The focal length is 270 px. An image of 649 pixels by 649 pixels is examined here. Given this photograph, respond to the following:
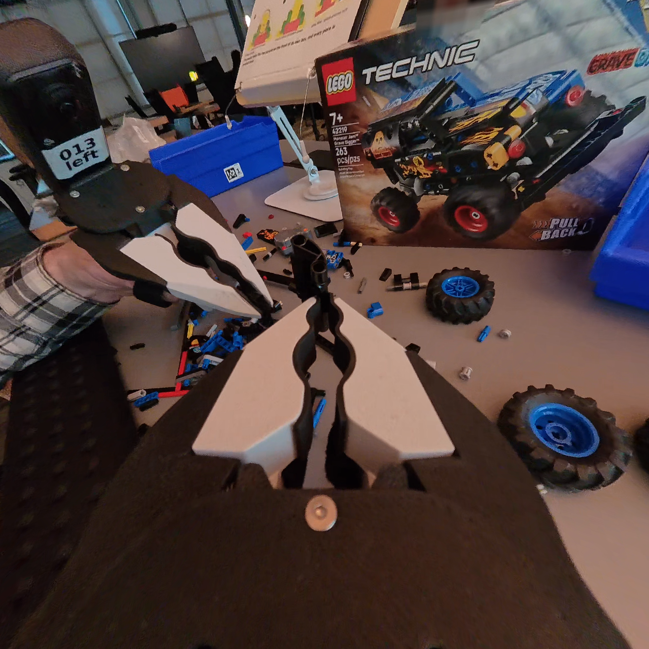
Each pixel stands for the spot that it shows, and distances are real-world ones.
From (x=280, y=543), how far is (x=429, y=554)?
2.5 centimetres

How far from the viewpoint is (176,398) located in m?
0.26

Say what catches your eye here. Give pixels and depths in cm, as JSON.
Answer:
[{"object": "black beam", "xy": [309, 270], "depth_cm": 12.8}]

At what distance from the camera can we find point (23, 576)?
0.529 ft

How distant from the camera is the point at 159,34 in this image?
167.70 inches

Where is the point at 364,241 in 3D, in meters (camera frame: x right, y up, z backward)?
(0.053, 0.111, -0.363)

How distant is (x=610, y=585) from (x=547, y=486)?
4.1 cm

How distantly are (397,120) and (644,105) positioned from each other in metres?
0.17

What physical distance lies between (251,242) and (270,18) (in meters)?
0.33

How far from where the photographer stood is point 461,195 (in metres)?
0.28

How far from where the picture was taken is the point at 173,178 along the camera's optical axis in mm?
217

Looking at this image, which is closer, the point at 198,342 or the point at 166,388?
the point at 166,388

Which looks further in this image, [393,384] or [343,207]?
[343,207]

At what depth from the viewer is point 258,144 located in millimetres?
640

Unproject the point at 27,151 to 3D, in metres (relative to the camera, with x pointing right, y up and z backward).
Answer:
(-0.180, 0.105, -0.165)

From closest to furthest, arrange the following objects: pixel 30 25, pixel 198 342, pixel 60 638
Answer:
pixel 60 638 < pixel 30 25 < pixel 198 342

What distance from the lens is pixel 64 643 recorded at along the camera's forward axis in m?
0.04

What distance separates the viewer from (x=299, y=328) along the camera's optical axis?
0.345 ft
